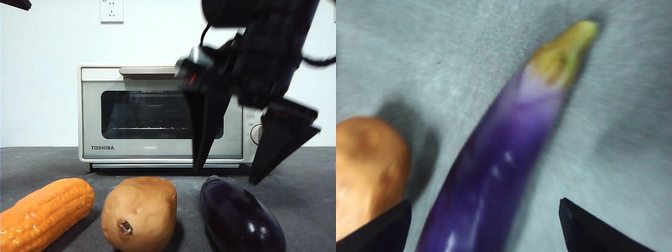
Prompt: Give me the range from the camera to the eggplant at x=489, y=174. (Unit: millimeters)
Response: Around 127 millimetres

Prompt: How far does the eggplant at x=489, y=174 sit to either side of the jaws (millimeters)?
Response: Right by 1 millimetre

Prompt: wrist cam says up or down from the tool axis for the eggplant at x=489, y=174?
Response: Up

